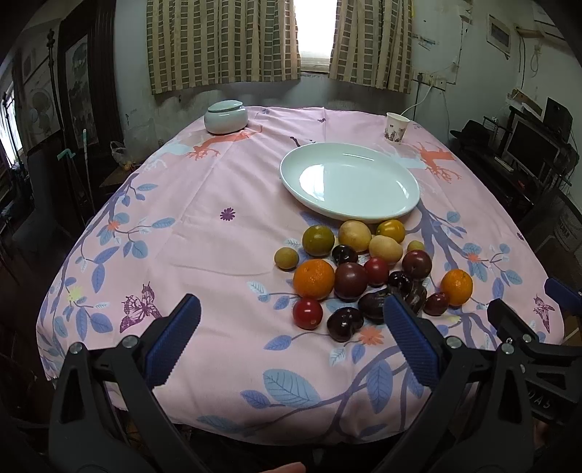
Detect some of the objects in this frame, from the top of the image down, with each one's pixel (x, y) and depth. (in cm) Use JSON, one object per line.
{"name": "white oval plate", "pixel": [342, 182], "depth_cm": 40.3}
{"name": "yellow potato", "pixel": [356, 234], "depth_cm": 27.4}
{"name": "green round fruit", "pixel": [318, 241], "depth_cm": 26.4}
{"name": "yellow potato", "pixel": [386, 248], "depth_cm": 25.0}
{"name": "dark purple fruit", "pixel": [341, 254], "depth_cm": 25.9}
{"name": "green round fruit", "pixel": [286, 258], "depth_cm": 25.8}
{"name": "dark purple fruit", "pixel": [417, 264], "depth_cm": 23.7}
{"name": "red tomato", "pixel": [377, 269], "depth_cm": 23.8}
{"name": "orange citrus fruit", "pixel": [314, 278], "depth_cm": 22.1}
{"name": "dark purple fruit", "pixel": [351, 279], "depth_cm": 22.3}
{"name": "dark purple fruit", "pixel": [399, 280], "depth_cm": 23.2}
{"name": "orange citrus fruit", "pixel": [457, 284], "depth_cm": 20.9}
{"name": "dark purple fruit", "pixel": [417, 297], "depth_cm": 19.6}
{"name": "dark purple fruit", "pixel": [371, 304], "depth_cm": 20.3}
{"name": "dark purple fruit", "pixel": [436, 305], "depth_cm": 20.7}
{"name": "red tomato", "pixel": [307, 313], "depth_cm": 20.3}
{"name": "dark purple fruit", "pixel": [342, 325], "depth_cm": 19.3}

